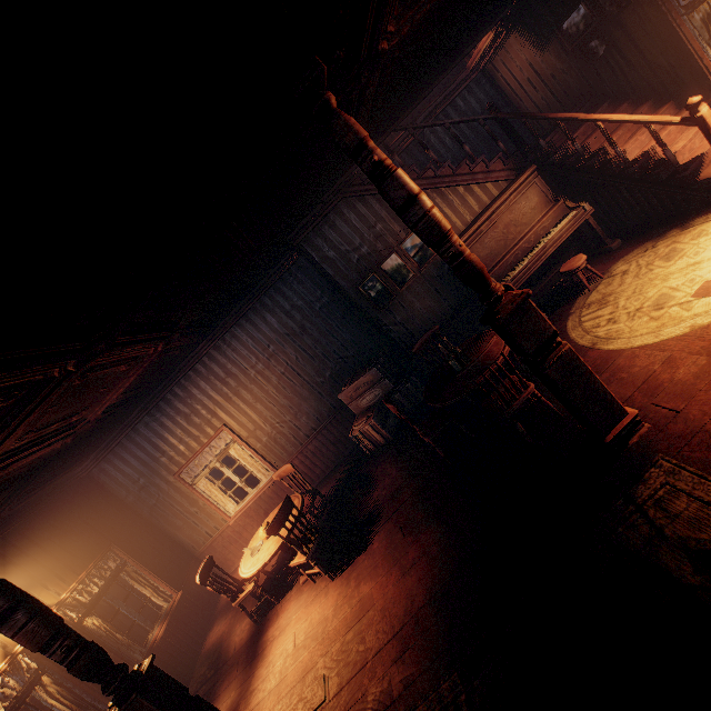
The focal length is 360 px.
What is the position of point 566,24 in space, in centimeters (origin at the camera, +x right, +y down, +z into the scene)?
(333, -522, 562)

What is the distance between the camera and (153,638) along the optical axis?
5879 millimetres

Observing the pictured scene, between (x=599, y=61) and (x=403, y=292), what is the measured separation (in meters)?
4.73

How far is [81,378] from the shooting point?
3.66 metres

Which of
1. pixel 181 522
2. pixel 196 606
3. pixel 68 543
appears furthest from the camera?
pixel 181 522

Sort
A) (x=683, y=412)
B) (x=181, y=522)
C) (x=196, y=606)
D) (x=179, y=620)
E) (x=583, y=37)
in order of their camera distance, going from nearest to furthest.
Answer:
(x=683, y=412) → (x=583, y=37) → (x=179, y=620) → (x=196, y=606) → (x=181, y=522)

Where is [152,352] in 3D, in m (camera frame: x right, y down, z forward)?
(-2.86, -0.04, 5.02)

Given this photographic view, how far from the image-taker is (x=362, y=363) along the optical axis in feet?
25.9

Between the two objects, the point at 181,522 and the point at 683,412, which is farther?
the point at 181,522

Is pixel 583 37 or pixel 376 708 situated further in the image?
pixel 583 37

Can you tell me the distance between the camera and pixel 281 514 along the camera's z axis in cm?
481

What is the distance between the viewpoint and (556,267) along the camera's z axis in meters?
6.20

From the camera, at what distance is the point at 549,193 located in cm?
604

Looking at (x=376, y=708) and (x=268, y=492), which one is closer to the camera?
(x=376, y=708)

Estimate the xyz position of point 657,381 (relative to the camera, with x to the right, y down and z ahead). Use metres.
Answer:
(2.84, 0.25, 3.35)

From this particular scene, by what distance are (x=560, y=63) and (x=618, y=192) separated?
2.59 metres

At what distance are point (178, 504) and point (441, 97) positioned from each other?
33.9 ft

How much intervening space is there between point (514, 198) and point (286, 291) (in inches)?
182

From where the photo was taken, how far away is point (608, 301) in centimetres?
482

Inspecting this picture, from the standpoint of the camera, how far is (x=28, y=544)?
561cm

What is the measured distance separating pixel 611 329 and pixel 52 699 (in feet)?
27.2

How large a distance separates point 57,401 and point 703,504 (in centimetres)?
551

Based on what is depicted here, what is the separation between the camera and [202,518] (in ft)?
25.9
